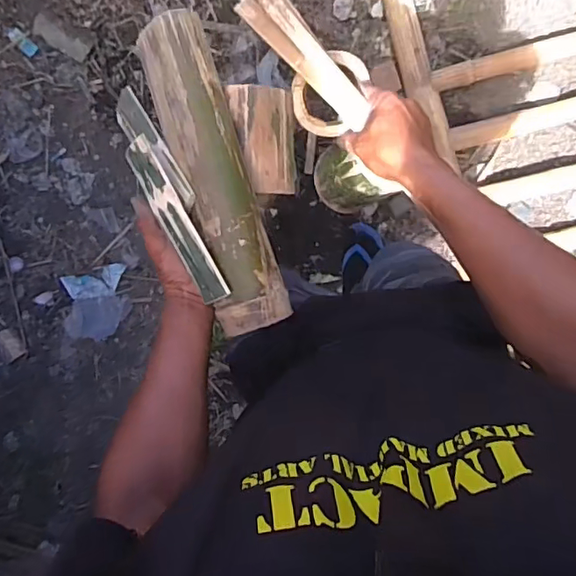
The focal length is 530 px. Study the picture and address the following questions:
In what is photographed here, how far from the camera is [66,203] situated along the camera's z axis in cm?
151.7

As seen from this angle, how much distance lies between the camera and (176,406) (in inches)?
18.79

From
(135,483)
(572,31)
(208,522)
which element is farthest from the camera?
(572,31)

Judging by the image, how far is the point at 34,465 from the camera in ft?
4.817

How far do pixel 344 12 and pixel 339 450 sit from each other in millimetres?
1397

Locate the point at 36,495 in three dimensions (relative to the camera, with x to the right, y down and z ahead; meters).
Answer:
(-0.702, 0.579, 1.452)

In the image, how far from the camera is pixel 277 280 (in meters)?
0.521

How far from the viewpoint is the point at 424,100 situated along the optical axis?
1.344 metres

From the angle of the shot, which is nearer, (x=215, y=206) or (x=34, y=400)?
(x=215, y=206)

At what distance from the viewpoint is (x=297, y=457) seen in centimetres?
31.6

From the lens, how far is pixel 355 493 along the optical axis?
0.979ft

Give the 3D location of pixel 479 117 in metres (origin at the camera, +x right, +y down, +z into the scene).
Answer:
(0.511, -0.457, 1.438)

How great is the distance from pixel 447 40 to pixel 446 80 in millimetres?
119

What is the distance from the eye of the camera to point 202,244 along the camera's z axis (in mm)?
490

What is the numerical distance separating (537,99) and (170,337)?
1302 mm

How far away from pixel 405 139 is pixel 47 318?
129.9 cm

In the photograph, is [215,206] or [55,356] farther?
[55,356]

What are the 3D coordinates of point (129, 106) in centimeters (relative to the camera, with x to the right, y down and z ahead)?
(-16.8, -19.1, 56.1)

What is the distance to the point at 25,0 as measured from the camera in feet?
4.907

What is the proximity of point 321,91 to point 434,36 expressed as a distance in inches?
42.54

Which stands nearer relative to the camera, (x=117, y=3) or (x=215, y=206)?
(x=215, y=206)

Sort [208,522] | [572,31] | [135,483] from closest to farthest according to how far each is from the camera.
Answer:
[208,522], [135,483], [572,31]

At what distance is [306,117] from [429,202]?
0.191m
